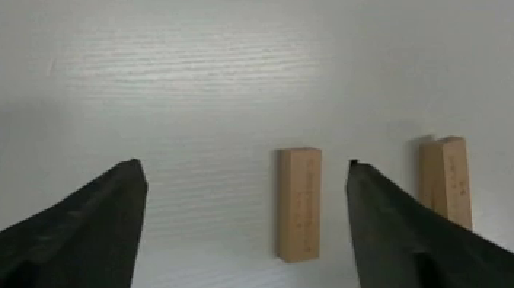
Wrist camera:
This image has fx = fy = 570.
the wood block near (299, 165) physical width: 1.1 inches.
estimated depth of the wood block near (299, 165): 14.7 inches.
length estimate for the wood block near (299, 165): 2.9 inches.
